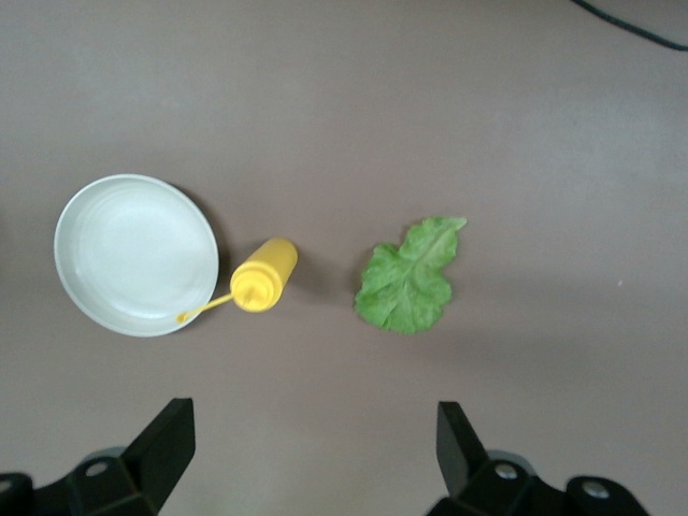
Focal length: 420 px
<question>How wide is the lettuce leaf located at column 402, row 296, so I know how far to open the claw?</question>
<answer>9.5 cm</answer>
<question>Check the length of the lettuce leaf located at column 402, row 296.</question>
<answer>13.8 cm</answer>
<question>How far is the yellow squeeze bottle located at column 259, row 280 from where the picture was taken?</question>
<answer>37.4 cm</answer>
